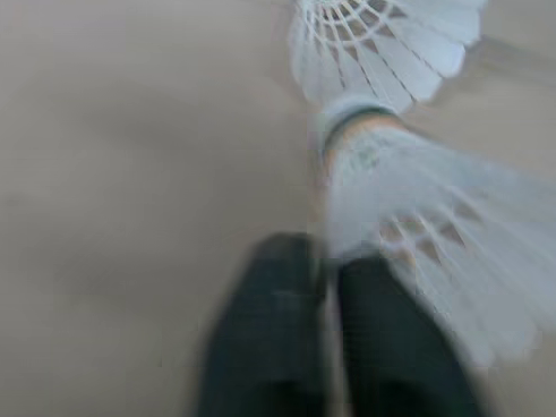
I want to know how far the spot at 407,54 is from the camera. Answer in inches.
From where the picture was taken, the spot at 407,54 is about 6.4 inches away.
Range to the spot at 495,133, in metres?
The spot at 495,133 sits 0.160 metres from the camera.
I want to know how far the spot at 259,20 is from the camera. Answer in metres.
The camera is separated from the spot at 259,20 by 0.192 metres.
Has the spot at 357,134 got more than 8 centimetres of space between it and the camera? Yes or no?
Yes
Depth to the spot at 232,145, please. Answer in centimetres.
The spot at 232,145 appears at a camera distance of 14.9 centimetres.
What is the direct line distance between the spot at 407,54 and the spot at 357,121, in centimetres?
The direct distance between the spot at 407,54 and the spot at 357,121 works out to 5.3 centimetres.
